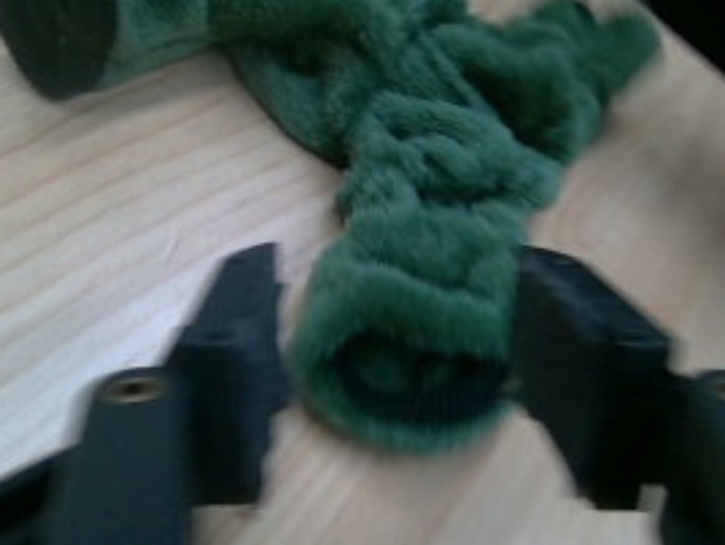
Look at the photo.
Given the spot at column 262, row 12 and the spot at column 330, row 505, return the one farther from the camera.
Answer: the spot at column 262, row 12
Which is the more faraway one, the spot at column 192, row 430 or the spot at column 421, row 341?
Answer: the spot at column 421, row 341
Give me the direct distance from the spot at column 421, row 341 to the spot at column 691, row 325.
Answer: about 143 millimeters
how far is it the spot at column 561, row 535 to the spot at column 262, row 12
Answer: about 165 millimeters
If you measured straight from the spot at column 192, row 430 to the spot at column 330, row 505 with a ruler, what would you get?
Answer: about 62 millimeters
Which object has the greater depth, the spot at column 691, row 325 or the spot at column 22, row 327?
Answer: the spot at column 691, row 325
